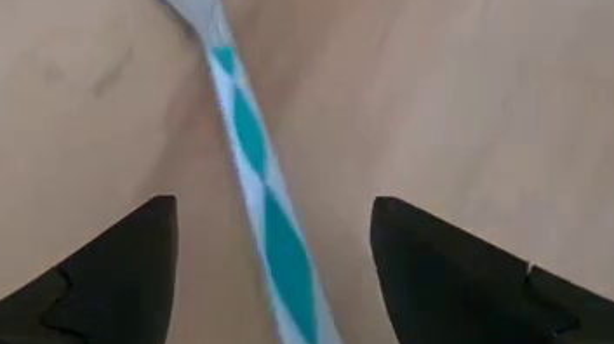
In the plane normal to the approach direction, the tool must move to align with the slim knife at pixel x=249, y=141 by 0.5 cm left and 0.9 cm up.
